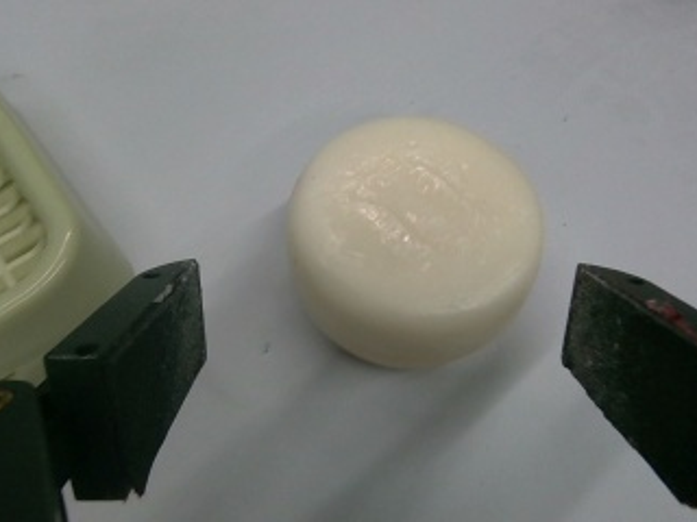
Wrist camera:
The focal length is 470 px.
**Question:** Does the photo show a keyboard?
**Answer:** no

**Question:** Please tell me the depth of the soap at (417, 238) as seen from the camera. [inches] A rough figure will do.
**Answer:** 4

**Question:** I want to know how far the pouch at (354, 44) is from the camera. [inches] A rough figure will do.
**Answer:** no pouch in this image

**Question:** Please tell me whether the spot at pixel (691, 303) or the spot at pixel (404, 362) is farther from the camera.
**Answer:** spot at pixel (691, 303)

